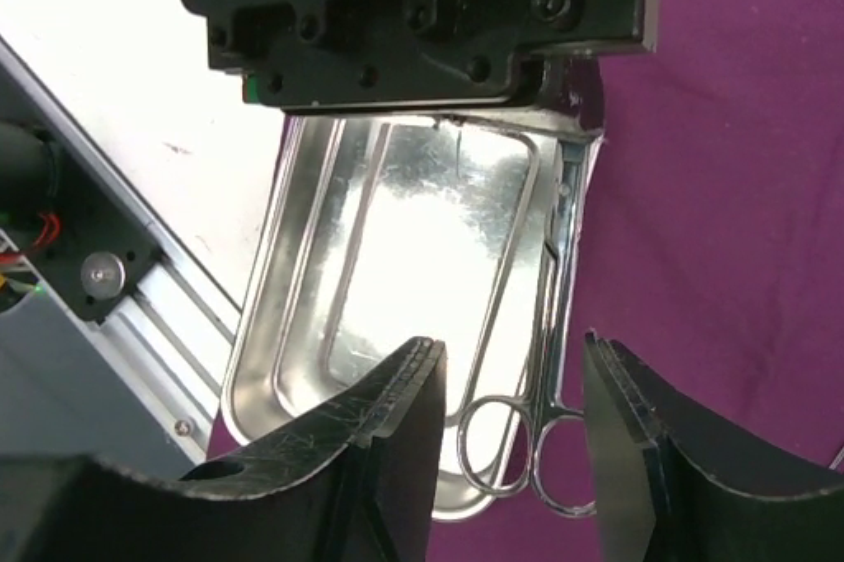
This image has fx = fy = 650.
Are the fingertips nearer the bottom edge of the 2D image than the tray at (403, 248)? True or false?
True.

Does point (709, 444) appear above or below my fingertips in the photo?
Point (709, 444) appears below the fingertips in the photo.

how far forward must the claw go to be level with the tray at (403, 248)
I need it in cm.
Close to 16.6 cm.

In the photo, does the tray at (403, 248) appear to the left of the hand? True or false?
True

